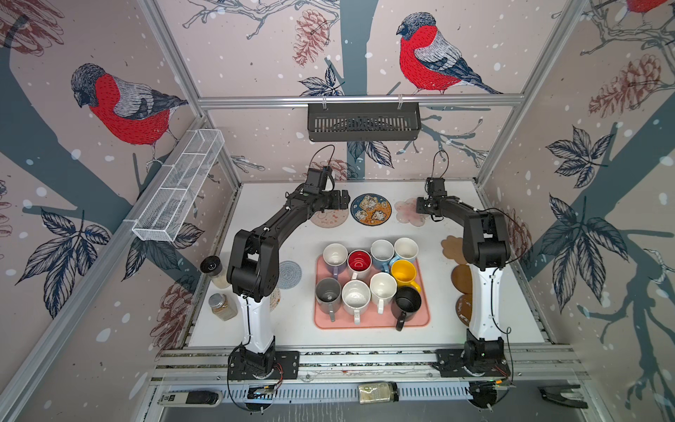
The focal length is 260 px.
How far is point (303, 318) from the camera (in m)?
0.85
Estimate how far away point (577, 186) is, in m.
0.73
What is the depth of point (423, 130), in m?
1.08
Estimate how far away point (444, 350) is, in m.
0.76
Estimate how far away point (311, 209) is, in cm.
70.7
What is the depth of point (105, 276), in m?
0.56
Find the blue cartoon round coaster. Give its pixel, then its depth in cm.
(372, 209), 113.1 cm
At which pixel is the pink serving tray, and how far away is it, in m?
(395, 296), 0.780 m
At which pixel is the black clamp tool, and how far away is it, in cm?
(566, 395), 69.2 cm
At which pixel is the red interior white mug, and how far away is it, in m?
(359, 262), 0.938 m
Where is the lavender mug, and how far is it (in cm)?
(335, 255), 94.7 cm
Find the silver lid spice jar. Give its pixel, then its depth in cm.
(221, 306), 76.4 cm
